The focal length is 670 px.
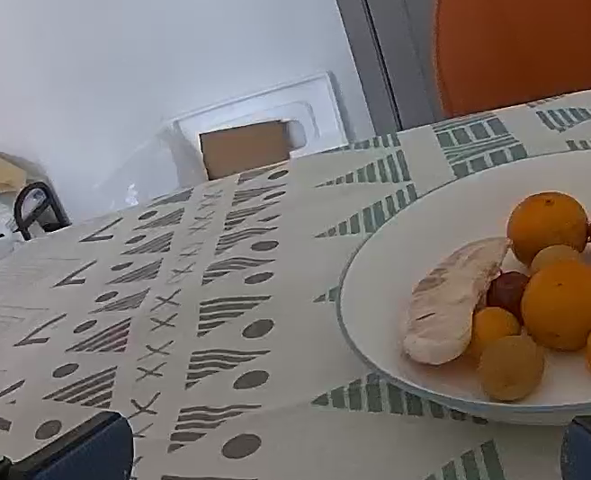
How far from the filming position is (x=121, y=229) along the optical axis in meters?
0.608

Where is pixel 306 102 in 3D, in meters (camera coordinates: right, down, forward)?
(0.027, -0.370, 1.792)

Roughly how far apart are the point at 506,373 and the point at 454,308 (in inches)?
1.78

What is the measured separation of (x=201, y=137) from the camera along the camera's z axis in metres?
1.857

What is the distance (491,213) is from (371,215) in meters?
0.110

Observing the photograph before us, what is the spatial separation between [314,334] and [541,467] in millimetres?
151

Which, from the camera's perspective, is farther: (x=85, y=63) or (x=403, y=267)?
(x=85, y=63)

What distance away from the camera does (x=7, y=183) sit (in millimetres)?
1869

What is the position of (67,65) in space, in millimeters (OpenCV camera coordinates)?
(-666, -509, 1838)

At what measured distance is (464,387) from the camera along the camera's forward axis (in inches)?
10.26

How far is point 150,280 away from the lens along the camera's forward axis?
0.481 metres

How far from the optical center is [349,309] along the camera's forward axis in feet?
0.975

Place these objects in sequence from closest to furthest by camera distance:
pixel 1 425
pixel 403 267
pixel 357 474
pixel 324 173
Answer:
pixel 357 474 → pixel 403 267 → pixel 1 425 → pixel 324 173

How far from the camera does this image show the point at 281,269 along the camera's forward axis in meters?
0.424

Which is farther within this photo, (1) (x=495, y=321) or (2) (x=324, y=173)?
(2) (x=324, y=173)

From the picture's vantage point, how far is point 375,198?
474mm

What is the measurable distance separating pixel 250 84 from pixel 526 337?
5.338 ft
